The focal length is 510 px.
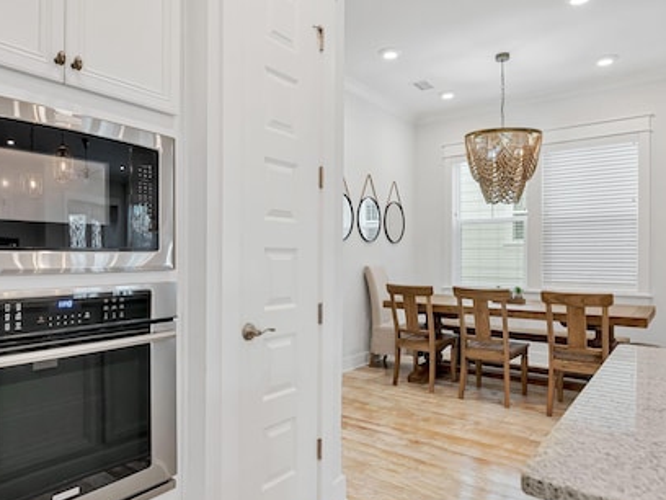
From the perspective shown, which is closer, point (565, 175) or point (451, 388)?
point (451, 388)

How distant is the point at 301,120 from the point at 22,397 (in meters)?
1.46

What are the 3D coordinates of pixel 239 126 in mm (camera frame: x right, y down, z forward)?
(-341, -441, 1814)

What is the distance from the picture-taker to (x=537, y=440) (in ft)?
11.1

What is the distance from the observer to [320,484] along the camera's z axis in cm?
226

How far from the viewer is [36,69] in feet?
4.38

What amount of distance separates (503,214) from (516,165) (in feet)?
5.33

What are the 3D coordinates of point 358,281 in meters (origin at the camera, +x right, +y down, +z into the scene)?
(0.25, 0.33, 5.28)

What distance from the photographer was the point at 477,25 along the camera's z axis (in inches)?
156

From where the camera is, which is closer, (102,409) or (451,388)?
(102,409)

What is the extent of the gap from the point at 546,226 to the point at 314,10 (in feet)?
13.5

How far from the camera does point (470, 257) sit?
5998mm

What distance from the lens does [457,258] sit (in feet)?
19.9

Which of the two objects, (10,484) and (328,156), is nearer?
(10,484)

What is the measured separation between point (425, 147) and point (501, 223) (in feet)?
4.21

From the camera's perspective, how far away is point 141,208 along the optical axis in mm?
1603

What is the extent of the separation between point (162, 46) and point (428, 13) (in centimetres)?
264

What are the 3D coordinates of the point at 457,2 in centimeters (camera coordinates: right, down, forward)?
(84, -169, 362)

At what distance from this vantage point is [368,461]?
2.93 m

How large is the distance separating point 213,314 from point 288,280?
1.46 ft

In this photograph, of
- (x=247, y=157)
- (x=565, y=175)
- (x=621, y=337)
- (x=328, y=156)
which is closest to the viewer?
(x=247, y=157)

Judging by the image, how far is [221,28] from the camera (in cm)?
174

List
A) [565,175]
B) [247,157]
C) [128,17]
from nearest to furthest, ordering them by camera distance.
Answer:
[128,17]
[247,157]
[565,175]
